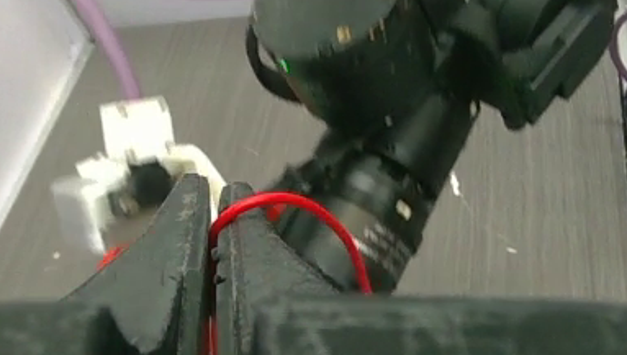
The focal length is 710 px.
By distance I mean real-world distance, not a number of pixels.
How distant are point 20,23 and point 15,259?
0.332 meters

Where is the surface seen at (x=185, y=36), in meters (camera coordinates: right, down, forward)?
(-0.185, -0.203, 0.997)

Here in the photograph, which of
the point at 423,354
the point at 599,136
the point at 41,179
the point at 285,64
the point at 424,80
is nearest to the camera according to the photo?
the point at 423,354

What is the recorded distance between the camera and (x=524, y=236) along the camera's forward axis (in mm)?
680

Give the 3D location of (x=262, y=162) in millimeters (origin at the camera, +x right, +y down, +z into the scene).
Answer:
(-60, -18, 815)

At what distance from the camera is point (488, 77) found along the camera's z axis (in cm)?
30.3

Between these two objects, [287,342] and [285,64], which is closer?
[287,342]

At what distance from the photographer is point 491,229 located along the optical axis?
0.691m

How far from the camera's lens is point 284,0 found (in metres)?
0.249

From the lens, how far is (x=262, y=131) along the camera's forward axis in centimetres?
84.5

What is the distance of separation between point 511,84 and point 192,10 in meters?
0.785

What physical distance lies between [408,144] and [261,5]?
0.083 m

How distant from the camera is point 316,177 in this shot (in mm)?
293

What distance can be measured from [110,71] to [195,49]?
13.7cm

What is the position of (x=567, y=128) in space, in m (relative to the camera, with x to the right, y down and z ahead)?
(0.248, -0.051, 0.735)

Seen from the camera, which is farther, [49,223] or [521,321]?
[49,223]

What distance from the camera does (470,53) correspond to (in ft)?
0.968

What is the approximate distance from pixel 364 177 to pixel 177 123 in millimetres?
639

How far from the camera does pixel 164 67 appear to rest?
3.175 feet

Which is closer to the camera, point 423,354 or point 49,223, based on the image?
point 423,354

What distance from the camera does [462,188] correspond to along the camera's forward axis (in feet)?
2.384

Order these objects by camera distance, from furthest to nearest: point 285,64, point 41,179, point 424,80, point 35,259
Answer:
1. point 41,179
2. point 35,259
3. point 424,80
4. point 285,64

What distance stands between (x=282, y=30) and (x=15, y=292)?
26.69 inches
